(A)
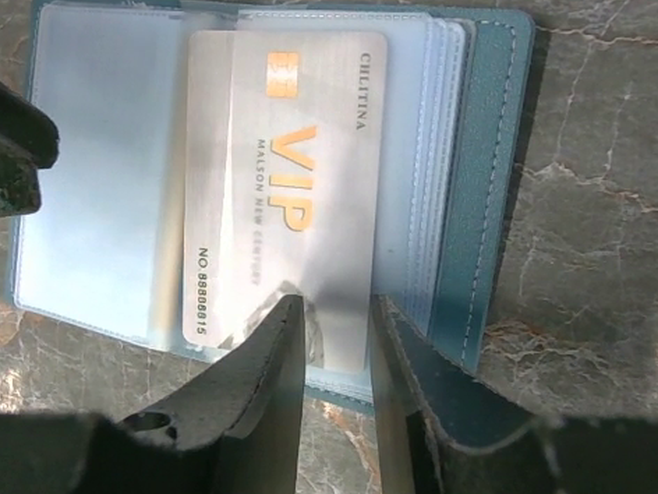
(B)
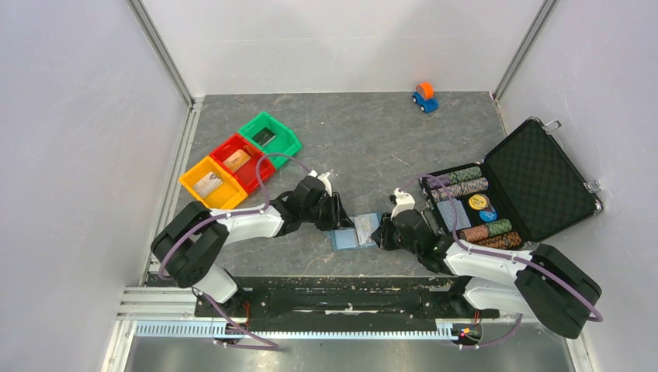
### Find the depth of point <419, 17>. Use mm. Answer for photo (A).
141 mm

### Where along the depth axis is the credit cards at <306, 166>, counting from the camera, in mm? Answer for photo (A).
152 mm

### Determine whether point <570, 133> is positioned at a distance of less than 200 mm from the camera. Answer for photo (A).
Yes

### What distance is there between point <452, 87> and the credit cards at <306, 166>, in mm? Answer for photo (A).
41 mm

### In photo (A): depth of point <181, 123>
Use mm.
167 mm

